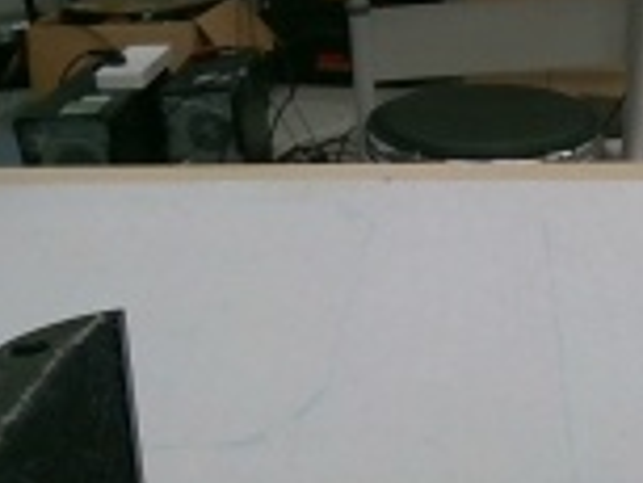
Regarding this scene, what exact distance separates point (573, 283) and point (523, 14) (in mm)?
1700

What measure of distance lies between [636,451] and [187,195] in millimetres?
255

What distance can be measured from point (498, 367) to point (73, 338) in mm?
201

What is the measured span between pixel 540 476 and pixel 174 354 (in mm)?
129

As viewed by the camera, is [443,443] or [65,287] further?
[65,287]

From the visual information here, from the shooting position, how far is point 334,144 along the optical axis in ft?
7.930

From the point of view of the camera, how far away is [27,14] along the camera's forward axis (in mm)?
3319

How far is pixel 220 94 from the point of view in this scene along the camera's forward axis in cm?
181.3

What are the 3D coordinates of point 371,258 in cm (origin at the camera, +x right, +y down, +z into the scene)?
(2.0, 0.7, 35.4)

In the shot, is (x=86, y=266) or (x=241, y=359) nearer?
(x=241, y=359)

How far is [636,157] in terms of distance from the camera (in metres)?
2.000

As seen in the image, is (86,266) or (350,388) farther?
(86,266)

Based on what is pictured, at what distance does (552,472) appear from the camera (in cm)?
23.1

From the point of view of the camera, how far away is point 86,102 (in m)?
1.692

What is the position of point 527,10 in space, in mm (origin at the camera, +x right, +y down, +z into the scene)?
(432, -478, 1916)

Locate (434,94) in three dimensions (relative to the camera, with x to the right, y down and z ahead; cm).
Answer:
(16.9, -21.3, 135.2)

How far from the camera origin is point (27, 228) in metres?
0.411

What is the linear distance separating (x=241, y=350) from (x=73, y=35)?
258.6cm

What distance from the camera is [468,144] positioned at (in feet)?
3.758

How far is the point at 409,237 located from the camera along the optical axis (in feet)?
1.212

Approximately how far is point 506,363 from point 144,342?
121 mm
